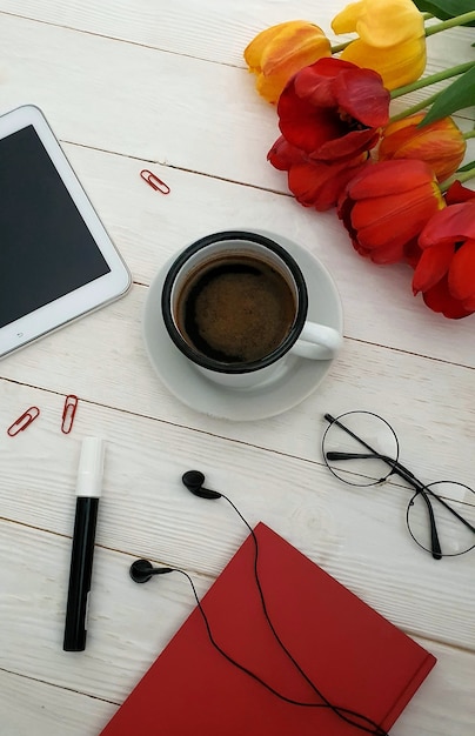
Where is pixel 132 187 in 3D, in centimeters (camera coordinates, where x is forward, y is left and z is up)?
(73, 11, 20)

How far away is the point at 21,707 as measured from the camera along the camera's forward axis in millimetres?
665

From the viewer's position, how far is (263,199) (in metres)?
0.73

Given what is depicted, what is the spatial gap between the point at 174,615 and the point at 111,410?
8.5 inches

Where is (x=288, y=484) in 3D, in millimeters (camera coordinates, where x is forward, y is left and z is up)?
(688, -52, -120)

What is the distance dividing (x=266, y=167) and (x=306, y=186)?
0.08 meters

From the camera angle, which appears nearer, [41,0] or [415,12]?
[415,12]

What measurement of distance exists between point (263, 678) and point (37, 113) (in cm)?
64

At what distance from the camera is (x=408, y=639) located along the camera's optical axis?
2.16 ft

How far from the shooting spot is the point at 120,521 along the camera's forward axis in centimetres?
69

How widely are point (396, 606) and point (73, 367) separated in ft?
1.34

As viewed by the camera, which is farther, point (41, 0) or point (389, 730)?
point (41, 0)

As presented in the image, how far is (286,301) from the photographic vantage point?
2.08 feet

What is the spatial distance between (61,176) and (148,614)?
467mm

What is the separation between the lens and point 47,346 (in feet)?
2.33

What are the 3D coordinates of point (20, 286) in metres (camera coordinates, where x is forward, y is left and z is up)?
(0.70, 0.23, 0.09)

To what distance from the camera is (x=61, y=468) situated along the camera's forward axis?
27.5 inches

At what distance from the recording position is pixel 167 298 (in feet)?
1.94

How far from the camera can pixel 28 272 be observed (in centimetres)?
70

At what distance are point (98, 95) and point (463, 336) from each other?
1.57 feet
